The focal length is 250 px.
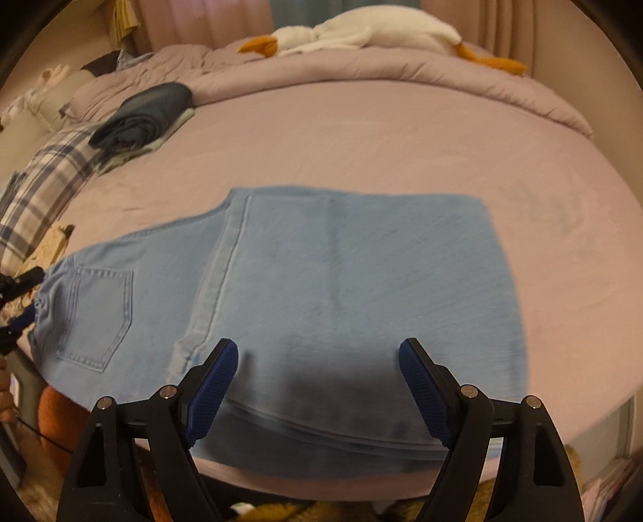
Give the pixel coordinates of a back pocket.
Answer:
(96, 317)

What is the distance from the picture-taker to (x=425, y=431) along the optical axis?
107 millimetres

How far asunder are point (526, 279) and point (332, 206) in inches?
6.62

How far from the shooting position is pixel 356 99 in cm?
36.1

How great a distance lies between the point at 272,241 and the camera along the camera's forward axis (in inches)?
7.15

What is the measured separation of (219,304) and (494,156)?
0.35 meters

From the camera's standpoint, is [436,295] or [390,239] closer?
[436,295]

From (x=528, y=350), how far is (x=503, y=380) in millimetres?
39

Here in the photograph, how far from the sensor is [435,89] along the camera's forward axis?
392 millimetres

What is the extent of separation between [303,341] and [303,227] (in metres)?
0.08

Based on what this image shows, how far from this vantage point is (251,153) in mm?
284

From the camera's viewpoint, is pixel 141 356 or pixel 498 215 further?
pixel 498 215

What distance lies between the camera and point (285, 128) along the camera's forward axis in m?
0.32

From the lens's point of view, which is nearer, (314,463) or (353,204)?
(314,463)

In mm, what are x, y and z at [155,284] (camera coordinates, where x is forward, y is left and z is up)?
(177, 140, -8)

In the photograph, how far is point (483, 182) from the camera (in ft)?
0.69

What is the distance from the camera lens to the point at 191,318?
16.2 cm

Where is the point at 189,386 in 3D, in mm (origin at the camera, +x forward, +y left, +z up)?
(73, 47, -40)
